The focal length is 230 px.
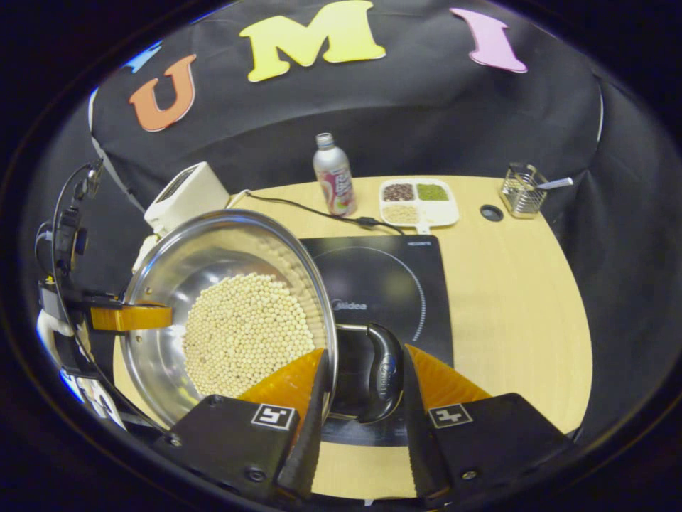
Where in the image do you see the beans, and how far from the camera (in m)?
(244, 334), 0.210 m

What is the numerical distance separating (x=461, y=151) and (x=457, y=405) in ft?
2.232

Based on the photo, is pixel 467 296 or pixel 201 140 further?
pixel 201 140

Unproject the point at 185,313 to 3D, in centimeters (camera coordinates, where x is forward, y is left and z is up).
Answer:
(23.5, 20.0, -8.0)

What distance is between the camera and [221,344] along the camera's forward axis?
8.21 inches

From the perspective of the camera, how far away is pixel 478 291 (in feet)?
1.009

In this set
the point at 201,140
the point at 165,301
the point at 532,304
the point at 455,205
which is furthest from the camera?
the point at 201,140

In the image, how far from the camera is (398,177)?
0.549m

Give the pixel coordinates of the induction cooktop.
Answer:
(393, 284)

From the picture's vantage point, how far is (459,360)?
250 millimetres

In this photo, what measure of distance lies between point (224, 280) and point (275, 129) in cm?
51.7

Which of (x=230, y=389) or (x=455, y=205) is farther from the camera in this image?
(x=455, y=205)

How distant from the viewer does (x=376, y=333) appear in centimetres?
14.2

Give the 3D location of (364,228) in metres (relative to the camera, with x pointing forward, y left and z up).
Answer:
(0.455, -0.046, 0.062)

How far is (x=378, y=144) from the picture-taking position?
0.556m

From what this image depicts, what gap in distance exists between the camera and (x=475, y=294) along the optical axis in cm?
30.5

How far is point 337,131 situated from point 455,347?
612 mm

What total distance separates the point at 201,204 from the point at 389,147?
53.0 centimetres

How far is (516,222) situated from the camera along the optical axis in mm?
370
